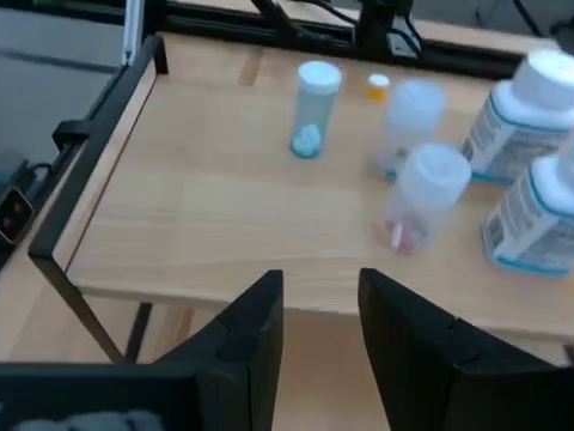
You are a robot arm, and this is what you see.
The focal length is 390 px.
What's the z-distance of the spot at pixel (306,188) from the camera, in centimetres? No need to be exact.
Approximately 26 centimetres.

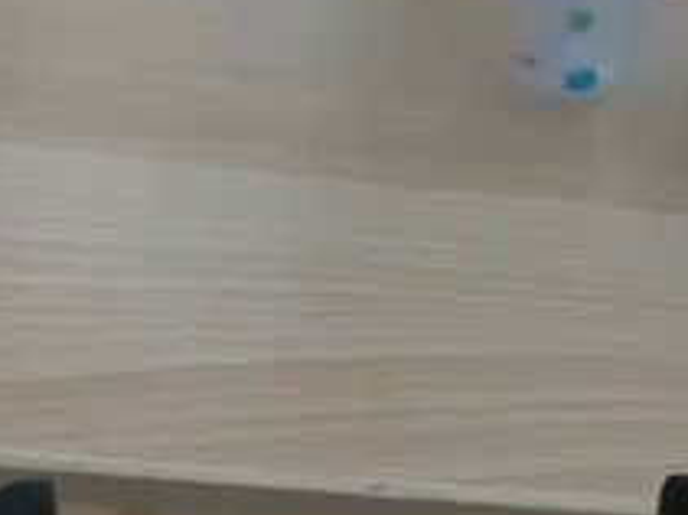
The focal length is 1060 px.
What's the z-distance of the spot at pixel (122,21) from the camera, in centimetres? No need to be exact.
Approximately 28 centimetres.

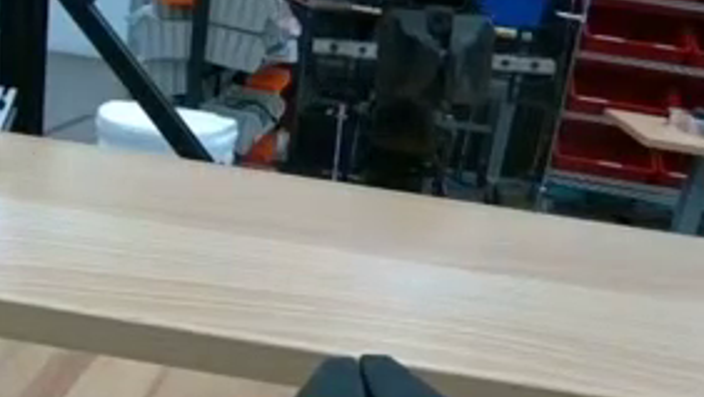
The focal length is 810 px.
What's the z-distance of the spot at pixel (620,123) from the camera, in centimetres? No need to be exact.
Approximately 278 centimetres.

